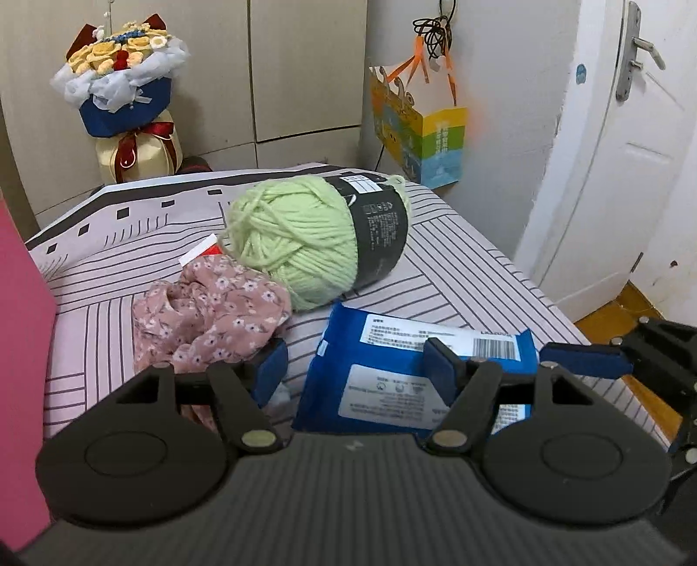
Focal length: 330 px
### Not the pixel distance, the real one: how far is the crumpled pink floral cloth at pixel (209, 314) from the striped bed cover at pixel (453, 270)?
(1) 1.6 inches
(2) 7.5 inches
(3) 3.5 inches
(2)

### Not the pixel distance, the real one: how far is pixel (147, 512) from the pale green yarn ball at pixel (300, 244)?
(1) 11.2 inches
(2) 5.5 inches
(2)

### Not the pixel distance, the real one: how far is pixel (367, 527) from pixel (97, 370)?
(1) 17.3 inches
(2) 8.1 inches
(2)

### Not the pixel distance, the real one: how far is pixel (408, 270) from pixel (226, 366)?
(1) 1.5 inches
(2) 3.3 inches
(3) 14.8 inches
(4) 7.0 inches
(4)

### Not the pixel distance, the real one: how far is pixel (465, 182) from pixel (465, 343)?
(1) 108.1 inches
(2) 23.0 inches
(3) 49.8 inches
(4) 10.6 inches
(2)

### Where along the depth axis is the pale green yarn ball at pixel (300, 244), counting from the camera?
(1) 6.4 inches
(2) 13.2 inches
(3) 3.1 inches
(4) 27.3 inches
(1)

